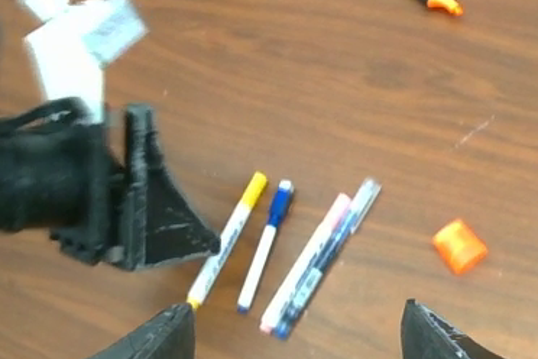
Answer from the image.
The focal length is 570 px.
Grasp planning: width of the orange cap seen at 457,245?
I'd put it at 1.3 inches.
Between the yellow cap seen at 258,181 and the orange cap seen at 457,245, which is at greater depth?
The yellow cap.
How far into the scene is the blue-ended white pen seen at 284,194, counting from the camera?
Looks like 17.9 inches.
